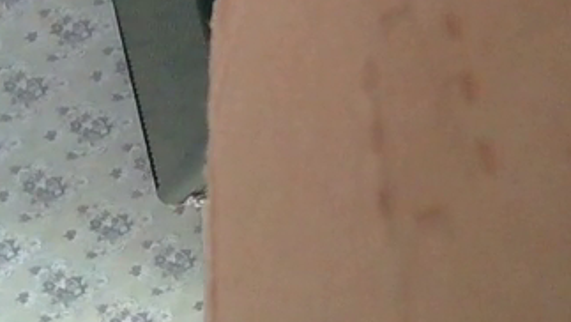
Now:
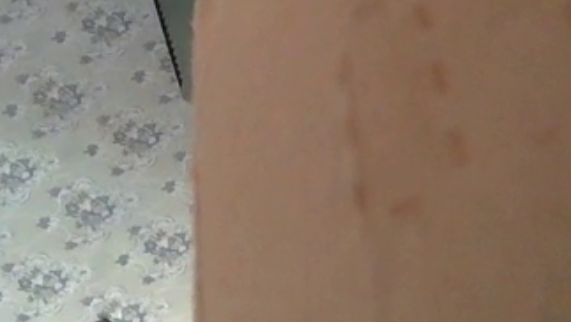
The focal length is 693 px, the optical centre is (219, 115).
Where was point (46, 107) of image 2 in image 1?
[34, 195]
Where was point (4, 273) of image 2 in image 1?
out of view
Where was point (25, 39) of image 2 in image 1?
[21, 136]
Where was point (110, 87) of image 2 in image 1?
[90, 181]
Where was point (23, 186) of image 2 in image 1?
[8, 264]
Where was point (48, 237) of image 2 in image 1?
[25, 311]
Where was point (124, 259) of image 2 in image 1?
out of view
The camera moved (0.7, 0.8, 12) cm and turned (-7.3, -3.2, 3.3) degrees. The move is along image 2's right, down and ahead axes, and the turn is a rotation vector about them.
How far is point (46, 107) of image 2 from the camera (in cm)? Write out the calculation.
In image 1: (34, 195)
Lens distortion: small
Without the rotation = (34, 195) rotated by (7.3, 3.2, -3.3) degrees = (78, 115)
Disparity in x = 78 - 46 = 32 px
Pixels from centre = 78 - 219 = -141 px
Depth = (focal length * move right - pixels from centre * move ahead) / disparity = (693 * 0.7 - (-141) * 12) / 32 = (485.1 - (-1692)) / 32 = 2177.1 / 32 = 68.0 cm
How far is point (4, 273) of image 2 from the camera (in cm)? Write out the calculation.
In image 1: out of view, so can't triangulate
Depth by eye ≈ 68.4 cm
